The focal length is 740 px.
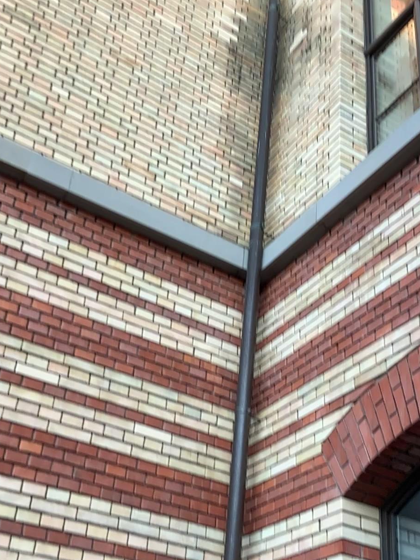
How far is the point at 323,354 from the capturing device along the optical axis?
4.25 m

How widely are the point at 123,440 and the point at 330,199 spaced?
6.69 feet

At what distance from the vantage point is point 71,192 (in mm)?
4771

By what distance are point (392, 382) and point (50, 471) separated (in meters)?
1.84

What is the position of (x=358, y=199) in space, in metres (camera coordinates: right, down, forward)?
(0.93, -0.50, 4.61)

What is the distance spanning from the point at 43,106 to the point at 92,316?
1561 mm

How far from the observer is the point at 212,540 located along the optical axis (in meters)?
4.17

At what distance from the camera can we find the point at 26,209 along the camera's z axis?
4.56 metres

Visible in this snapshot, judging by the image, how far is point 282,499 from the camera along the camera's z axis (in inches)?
161

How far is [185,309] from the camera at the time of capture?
4.86 metres

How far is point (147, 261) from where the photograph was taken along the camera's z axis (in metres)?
4.88

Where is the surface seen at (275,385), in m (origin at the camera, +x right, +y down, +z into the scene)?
(0.41, 0.67, 4.62)

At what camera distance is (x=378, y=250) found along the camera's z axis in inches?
164

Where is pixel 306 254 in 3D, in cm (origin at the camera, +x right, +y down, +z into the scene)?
(65, -17, 492)

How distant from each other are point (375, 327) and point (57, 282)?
6.19 feet

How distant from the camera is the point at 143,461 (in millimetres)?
4208
